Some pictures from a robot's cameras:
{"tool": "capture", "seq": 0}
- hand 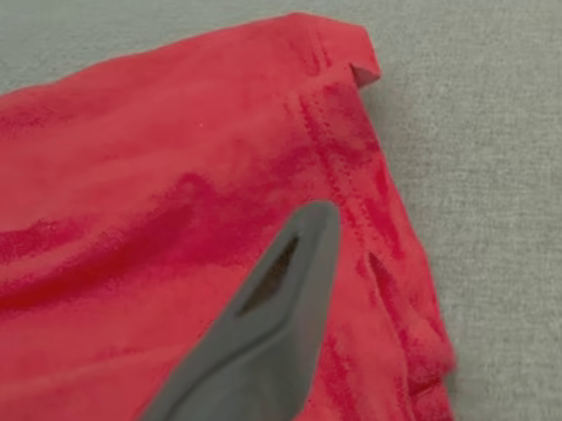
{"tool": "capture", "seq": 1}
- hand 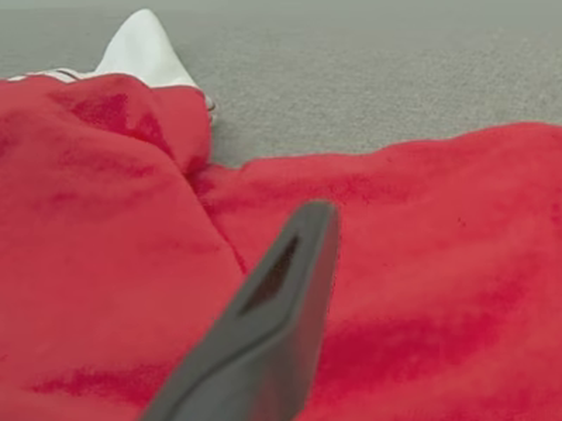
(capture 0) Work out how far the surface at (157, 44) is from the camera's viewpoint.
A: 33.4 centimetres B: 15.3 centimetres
A

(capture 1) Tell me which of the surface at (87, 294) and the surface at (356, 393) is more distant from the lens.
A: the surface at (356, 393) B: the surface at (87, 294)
B

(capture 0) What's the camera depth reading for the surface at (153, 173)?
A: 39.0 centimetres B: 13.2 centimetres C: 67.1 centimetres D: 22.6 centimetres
D

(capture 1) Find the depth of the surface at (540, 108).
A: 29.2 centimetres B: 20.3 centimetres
A

